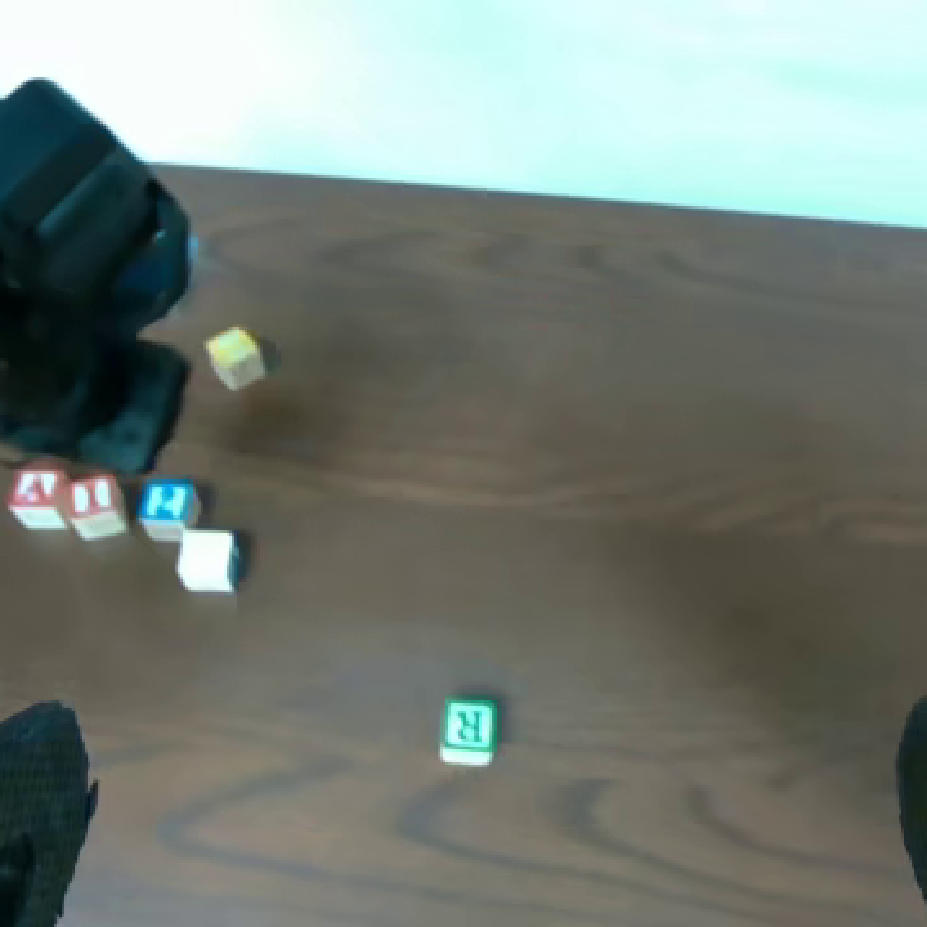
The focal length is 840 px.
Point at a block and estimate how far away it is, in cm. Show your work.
Pixel: (472, 711)
Edges: (468, 699), (468, 763)
Span in the image = 763 − 699 = 64 px
True span ≈ 3.6 cm
Distance = focal length × true span ÷ span in the image = 840 × 3.6 ÷ 64 = 47.2 cm
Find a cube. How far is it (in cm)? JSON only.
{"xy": [42, 480], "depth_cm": 55.9}
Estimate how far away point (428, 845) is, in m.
0.48
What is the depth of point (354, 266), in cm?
72.5
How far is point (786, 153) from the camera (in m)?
0.76
